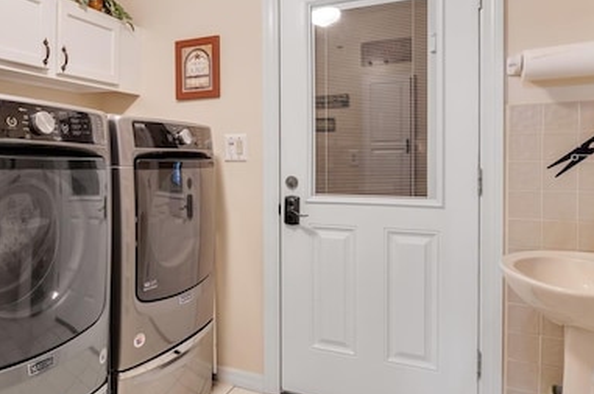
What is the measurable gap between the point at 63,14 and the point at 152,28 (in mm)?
560

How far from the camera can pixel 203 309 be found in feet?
7.08

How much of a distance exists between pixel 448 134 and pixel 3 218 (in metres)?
1.71

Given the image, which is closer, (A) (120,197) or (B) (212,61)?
(A) (120,197)

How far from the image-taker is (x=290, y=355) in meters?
2.33

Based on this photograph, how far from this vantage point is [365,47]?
212cm

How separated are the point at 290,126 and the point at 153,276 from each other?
3.21 ft

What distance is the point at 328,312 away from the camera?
225 cm

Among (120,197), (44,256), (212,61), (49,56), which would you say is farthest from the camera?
(212,61)

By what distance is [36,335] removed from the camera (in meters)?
1.27

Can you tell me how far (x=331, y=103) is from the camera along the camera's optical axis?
2.19 m

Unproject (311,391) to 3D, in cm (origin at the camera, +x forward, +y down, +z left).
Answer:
(231, 95, -5)

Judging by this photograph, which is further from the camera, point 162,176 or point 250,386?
point 250,386

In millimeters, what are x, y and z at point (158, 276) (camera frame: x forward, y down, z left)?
(1817, 326, 579)

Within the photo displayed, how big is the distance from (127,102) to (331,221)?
1422 millimetres

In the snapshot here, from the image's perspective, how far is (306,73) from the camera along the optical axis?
2.19 metres

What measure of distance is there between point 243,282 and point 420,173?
41.0 inches

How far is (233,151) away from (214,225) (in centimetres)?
40

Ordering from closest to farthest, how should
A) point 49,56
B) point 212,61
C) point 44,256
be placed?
point 44,256 < point 49,56 < point 212,61

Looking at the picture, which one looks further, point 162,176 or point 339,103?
point 339,103

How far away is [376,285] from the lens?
216cm

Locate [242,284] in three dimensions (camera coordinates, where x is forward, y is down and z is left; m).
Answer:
(2.40, 0.46, 0.30)

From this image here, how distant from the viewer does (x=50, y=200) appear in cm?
131
